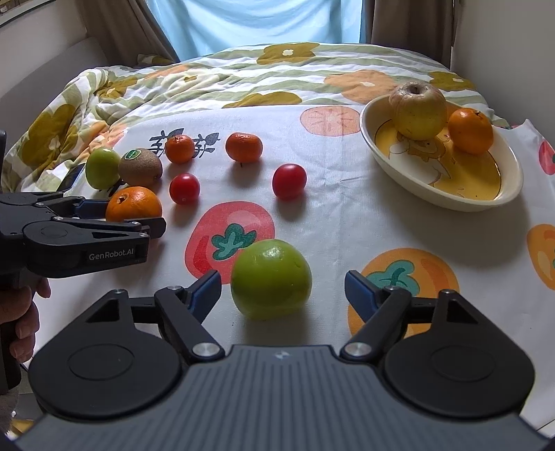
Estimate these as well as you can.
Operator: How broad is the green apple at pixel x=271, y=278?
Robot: Approximately 4.2 cm
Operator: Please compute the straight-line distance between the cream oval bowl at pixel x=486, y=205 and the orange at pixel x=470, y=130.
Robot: Approximately 10.6 cm
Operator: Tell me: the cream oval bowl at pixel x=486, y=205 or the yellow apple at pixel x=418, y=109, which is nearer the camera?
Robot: The cream oval bowl
